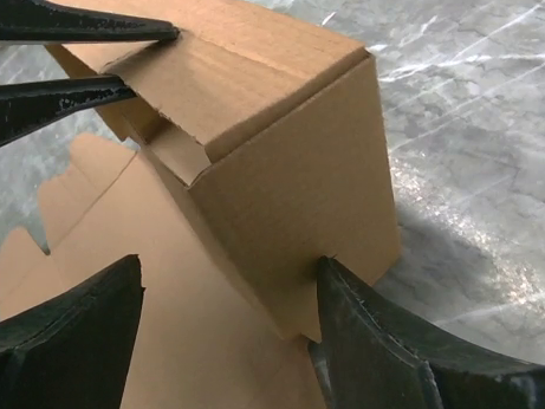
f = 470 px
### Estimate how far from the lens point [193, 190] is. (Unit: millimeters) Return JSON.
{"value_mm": 103}

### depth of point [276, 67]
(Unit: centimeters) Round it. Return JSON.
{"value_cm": 12}

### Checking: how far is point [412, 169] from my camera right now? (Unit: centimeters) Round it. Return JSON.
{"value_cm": 19}

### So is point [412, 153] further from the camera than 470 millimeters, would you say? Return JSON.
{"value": false}

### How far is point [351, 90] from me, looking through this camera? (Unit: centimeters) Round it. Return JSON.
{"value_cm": 11}

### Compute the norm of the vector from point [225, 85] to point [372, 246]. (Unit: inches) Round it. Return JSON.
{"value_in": 3}

